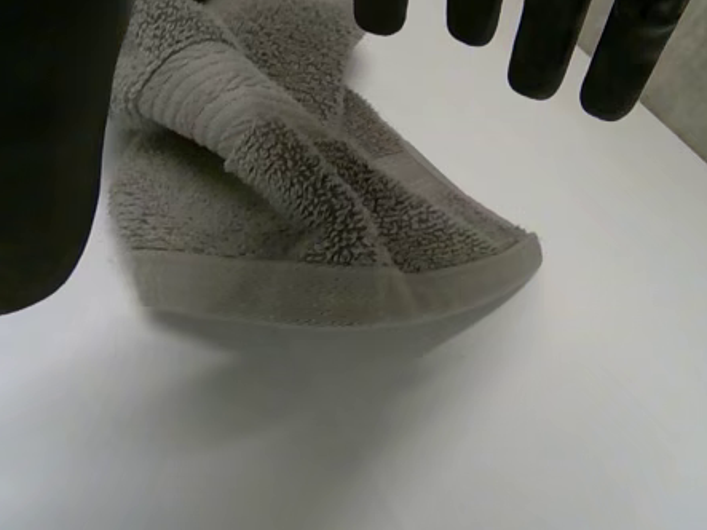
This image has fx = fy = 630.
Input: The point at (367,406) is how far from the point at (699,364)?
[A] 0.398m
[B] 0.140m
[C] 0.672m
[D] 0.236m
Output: D
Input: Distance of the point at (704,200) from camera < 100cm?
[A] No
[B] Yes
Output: B
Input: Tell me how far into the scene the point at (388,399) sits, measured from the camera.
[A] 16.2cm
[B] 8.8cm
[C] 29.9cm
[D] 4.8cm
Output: C
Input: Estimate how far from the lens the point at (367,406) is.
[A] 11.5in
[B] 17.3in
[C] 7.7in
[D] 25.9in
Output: A
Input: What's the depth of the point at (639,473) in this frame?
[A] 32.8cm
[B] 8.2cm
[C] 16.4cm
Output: A
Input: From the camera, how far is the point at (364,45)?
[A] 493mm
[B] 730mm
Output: A
